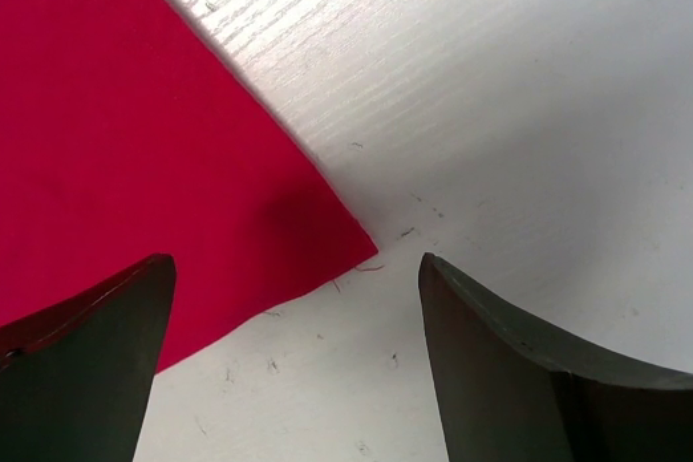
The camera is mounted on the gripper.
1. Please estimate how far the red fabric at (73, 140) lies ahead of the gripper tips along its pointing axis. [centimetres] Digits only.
6.0
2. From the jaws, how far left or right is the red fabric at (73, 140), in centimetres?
left 8.5
